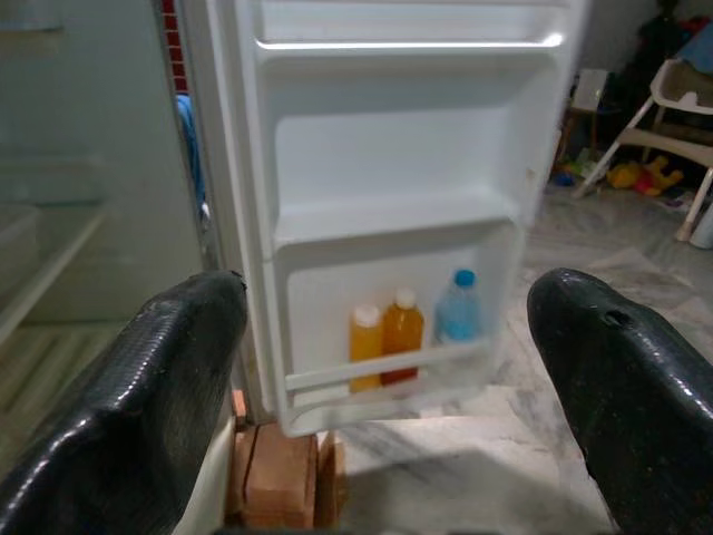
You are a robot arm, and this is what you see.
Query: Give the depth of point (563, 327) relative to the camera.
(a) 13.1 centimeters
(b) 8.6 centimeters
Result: (b)
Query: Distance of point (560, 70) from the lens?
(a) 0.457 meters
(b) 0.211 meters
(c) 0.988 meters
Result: (a)
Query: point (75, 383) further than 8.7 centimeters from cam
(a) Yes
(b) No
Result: (b)
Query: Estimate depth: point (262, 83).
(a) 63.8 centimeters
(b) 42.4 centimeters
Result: (b)
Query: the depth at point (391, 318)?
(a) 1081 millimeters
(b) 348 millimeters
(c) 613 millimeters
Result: (c)
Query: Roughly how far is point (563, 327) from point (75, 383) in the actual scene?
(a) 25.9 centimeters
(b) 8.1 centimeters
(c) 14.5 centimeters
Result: (b)
